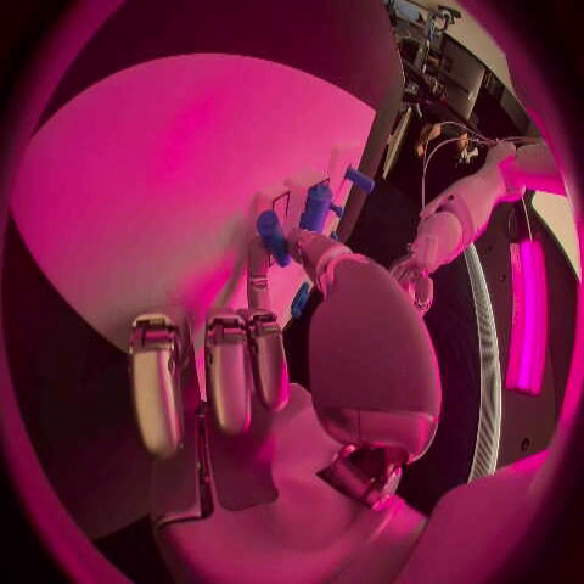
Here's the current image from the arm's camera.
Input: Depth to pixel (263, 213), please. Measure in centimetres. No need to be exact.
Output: approximately 11 centimetres
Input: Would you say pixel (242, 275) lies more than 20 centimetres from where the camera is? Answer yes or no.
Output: no
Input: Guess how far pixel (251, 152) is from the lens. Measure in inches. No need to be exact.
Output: approximately 3 inches
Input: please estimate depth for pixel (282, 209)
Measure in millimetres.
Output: approximately 116 millimetres
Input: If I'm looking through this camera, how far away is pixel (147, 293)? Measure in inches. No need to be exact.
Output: approximately 3 inches
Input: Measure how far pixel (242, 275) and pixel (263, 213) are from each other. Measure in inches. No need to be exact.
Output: approximately 2 inches
